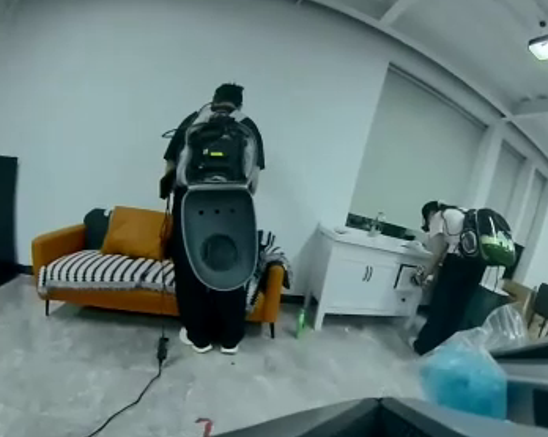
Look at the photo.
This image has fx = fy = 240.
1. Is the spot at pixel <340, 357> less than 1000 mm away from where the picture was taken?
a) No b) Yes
a)
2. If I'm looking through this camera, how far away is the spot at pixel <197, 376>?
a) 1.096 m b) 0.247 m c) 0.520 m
a)
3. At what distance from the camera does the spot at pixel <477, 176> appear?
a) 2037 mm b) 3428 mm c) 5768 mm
a)
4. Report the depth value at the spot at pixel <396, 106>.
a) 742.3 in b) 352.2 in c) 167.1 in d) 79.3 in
d)
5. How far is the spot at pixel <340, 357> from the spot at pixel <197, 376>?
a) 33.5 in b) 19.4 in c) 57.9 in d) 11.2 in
a)
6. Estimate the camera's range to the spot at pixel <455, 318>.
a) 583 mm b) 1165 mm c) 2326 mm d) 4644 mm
b)
